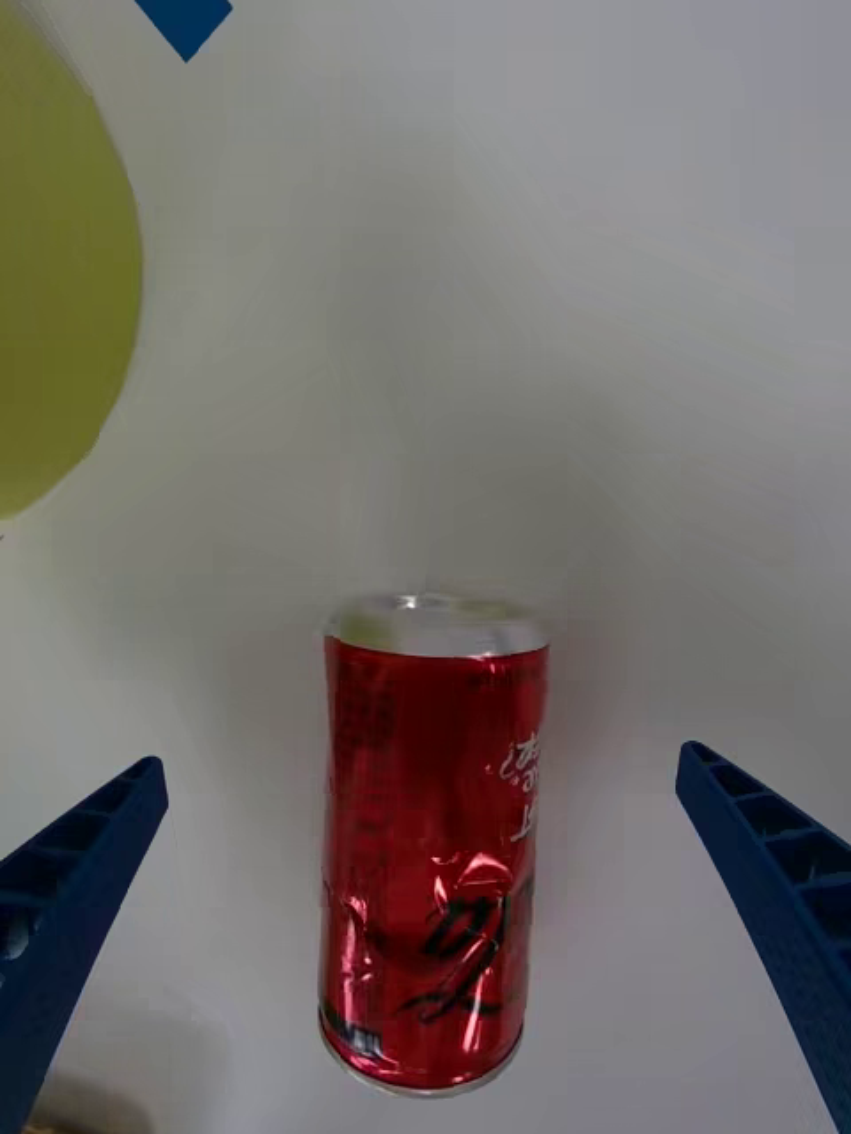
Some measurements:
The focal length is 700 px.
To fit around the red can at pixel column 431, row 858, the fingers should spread 4.7 cm.
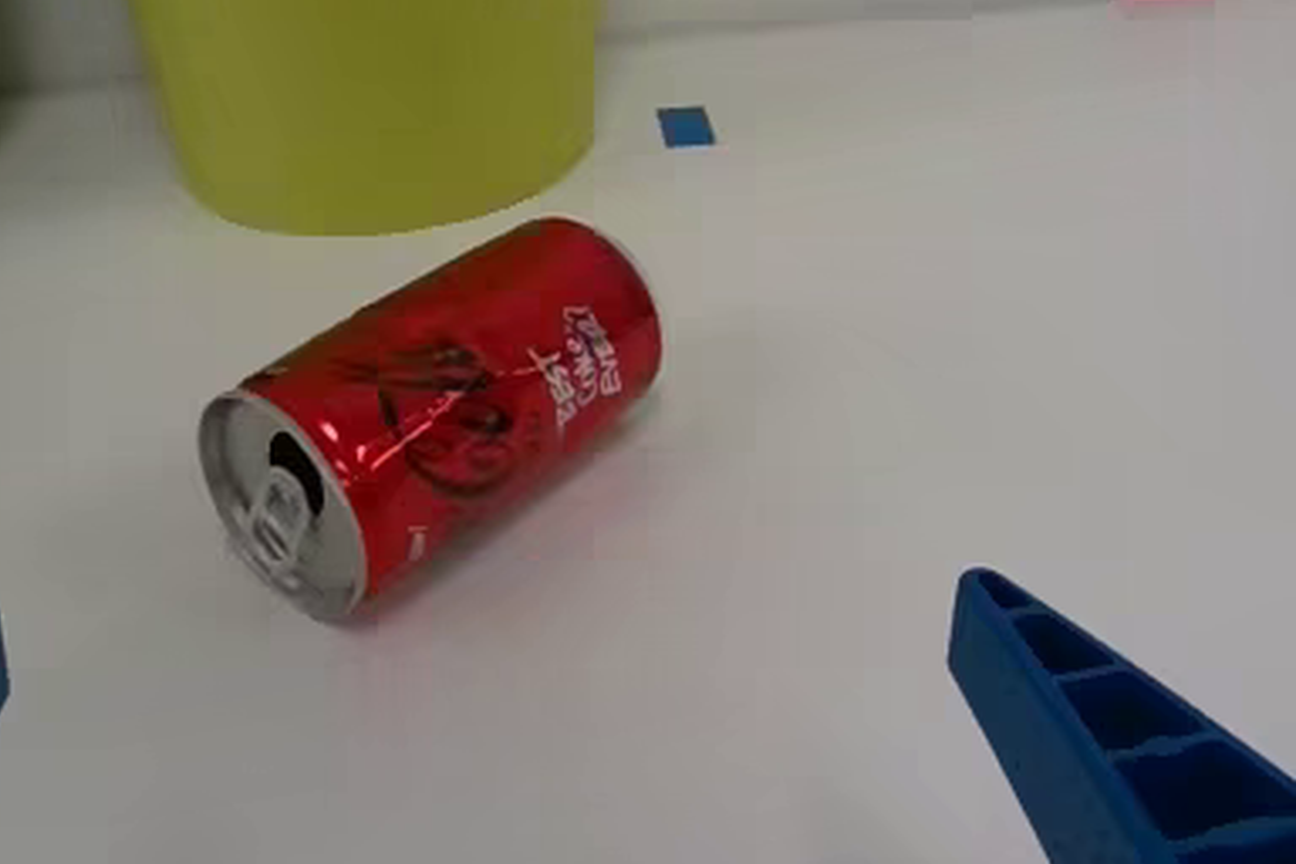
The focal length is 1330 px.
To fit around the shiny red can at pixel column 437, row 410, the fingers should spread 5.6 cm.
